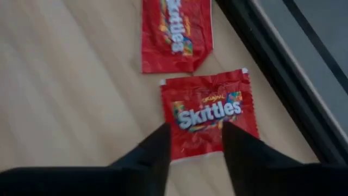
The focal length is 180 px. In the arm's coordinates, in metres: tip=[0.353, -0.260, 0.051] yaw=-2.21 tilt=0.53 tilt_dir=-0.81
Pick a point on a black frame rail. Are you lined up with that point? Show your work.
Black frame rail: at (282, 71)
Where the gripper would land: (183, 128)
Gap right in the image ≈ 0.093 m
Gap up in the image ≈ 0.053 m
Image right, in the arm's axes = (cos(yaw), sin(yaw)) = (cos(-2.21), sin(-2.21)) = (-0.597, -0.803)
Image up, in the arm's axes = (-sin(yaw), cos(yaw)) = (0.803, -0.597)
Move = gap right × image right + gap up × image up = 0.093 × (-0.597, -0.803) + 0.053 × (0.803, -0.597) = (-0.013, -0.106) m
New position = tip + move = (0.353, -0.260) + (-0.013, -0.106) = (0.340, -0.366) m
Distance to move = √((-0.013)² + (-0.106)²) = 0.107 m
Lined up (within 0.02 m)? 0.107 ≥ 0.02, so no
